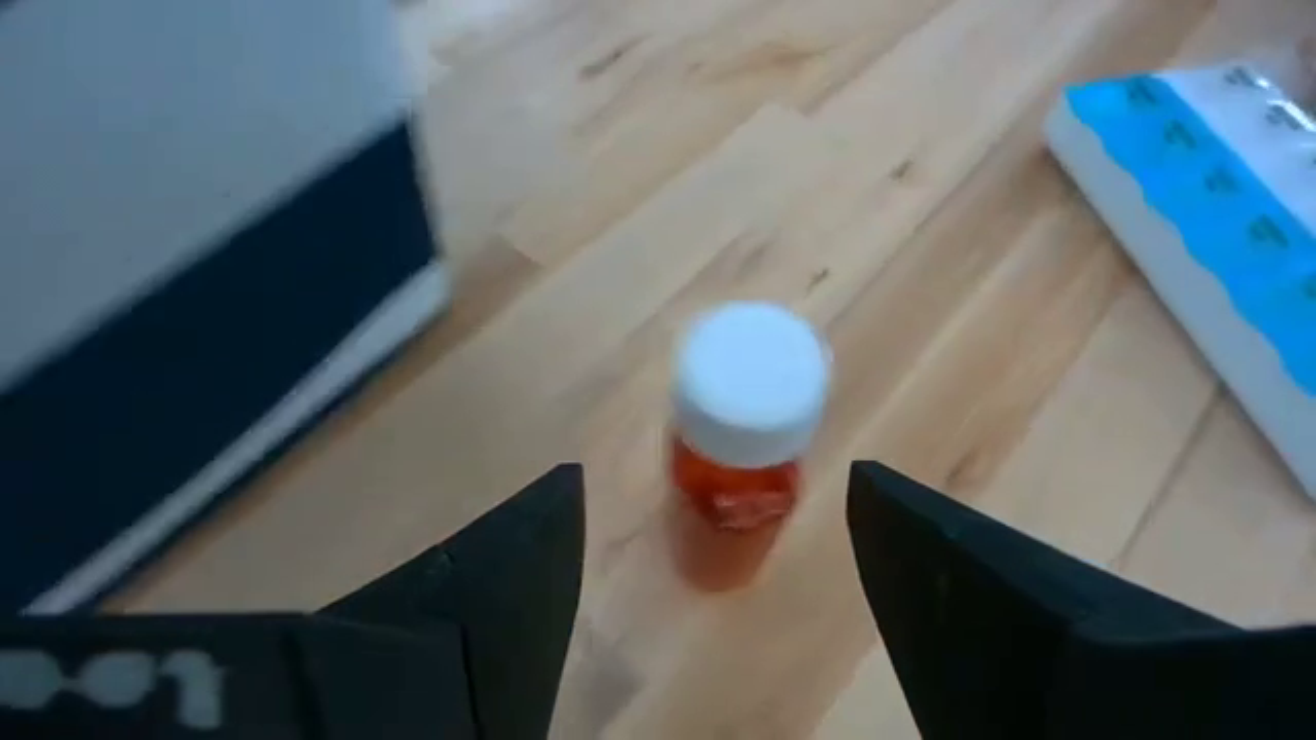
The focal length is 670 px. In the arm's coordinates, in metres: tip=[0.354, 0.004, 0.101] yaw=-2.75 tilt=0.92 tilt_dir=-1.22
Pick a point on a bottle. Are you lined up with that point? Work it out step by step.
Bottle: at (745, 436)
Where the gripper would land if lowered vertically: (677, 634)
Error right in the image ≈ 0.006 m
Error up in the image ≈ 0.015 m
Image right, in the arm's axes = (cos(yaw), sin(yaw)) = (cos(-2.75), sin(-2.75)) = (-0.924, -0.382)
Image up, in the arm's axes = (-sin(yaw), cos(yaw)) = (0.382, -0.924)
Move = error right × image right + error up × image up = 0.006 × (-0.924, -0.382) + 0.015 × (0.382, -0.924) = (0.000, -0.016) m
Goal = tip + move = (0.354, 0.004) + (0.000, -0.016) = (0.354, -0.012) m
Length of the move = √(0.000² + (-0.016)²) = 0.016 m
Lined up (within 0.02 m)? 0.016 < 0.02, so yes
